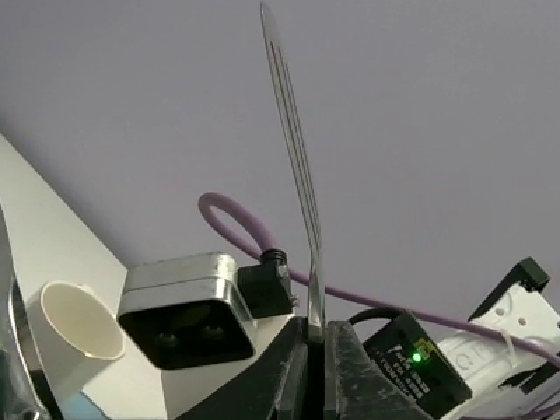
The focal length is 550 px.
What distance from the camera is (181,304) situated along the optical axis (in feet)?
0.508

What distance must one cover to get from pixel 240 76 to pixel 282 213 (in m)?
0.205

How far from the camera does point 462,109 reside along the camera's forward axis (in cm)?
76.7

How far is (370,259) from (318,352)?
69.2 centimetres

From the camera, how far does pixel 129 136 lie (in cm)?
84.6

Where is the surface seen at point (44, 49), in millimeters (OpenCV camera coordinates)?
(-336, -227, 851)

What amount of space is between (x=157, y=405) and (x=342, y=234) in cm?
34.6

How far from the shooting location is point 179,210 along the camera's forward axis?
847 millimetres

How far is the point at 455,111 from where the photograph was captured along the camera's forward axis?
0.769 m

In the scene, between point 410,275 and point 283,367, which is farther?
point 410,275

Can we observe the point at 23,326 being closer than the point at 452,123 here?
Yes

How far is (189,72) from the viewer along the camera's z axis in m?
0.828

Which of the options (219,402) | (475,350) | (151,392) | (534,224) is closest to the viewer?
(219,402)

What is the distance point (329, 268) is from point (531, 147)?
0.338 meters

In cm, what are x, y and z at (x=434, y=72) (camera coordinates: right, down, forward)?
(21.7, -19.2, 76.8)

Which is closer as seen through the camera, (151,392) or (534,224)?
(151,392)

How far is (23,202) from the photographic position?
75.4cm

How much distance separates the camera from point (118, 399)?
23.47 inches

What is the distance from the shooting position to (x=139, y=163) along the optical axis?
0.848 meters

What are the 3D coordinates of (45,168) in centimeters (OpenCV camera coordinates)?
(-34.7, -5.9, 86.5)

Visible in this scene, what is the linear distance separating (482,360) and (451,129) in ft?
1.501

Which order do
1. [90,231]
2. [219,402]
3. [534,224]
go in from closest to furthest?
[219,402]
[534,224]
[90,231]

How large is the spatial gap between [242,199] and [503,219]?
1.264ft
